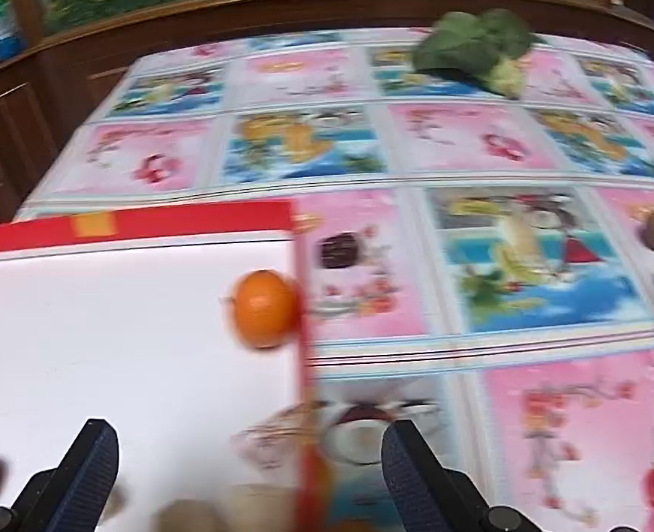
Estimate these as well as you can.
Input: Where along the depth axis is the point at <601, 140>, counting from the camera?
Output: roughly 38.4 cm
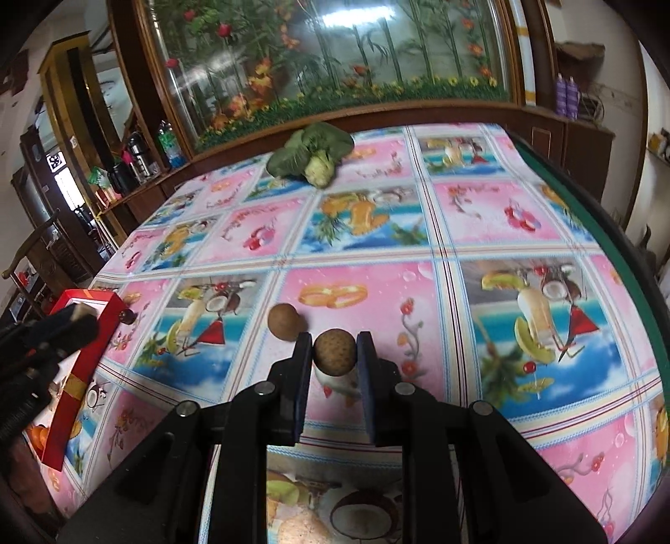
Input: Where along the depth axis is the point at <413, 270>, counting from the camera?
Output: roughly 19.5 cm
